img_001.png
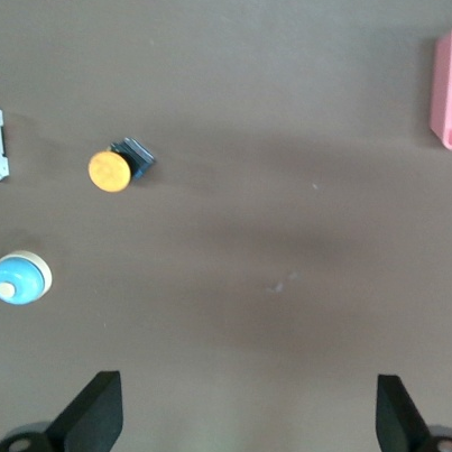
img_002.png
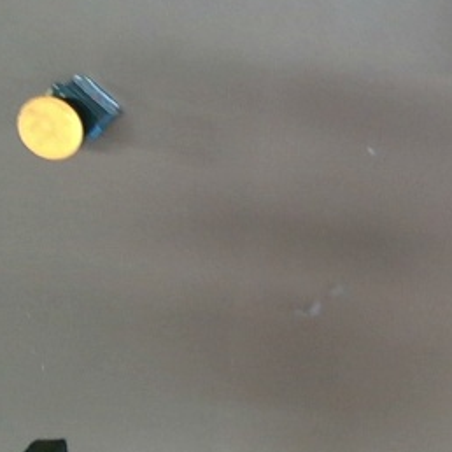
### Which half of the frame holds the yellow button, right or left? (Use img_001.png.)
left

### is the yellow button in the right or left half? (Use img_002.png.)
left

